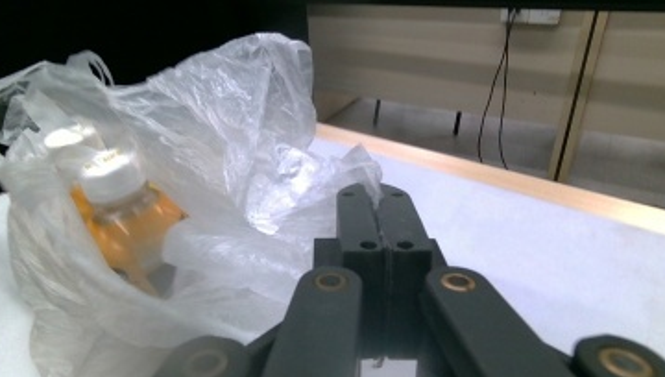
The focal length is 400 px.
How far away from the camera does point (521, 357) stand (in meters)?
0.053

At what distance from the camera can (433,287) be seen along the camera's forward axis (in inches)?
2.77

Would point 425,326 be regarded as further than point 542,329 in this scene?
No

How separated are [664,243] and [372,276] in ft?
1.237

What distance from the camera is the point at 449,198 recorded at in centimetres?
42.3

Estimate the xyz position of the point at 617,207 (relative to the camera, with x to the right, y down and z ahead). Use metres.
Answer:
(0.289, 0.020, 0.403)

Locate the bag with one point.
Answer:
(220, 109)

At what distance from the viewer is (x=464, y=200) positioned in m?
0.416

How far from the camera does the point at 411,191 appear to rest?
17.39 inches

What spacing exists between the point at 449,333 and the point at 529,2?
3.619ft

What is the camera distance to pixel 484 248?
1.172 feet

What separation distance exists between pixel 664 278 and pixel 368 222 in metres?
0.336

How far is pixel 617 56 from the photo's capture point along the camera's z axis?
1206 millimetres

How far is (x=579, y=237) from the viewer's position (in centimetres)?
35.5

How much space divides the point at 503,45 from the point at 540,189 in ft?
3.579

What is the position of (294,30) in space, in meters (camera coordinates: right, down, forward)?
(-0.138, -0.577, 1.469)

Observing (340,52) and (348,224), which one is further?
(340,52)

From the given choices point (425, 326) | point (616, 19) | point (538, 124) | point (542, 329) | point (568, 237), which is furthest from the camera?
point (538, 124)
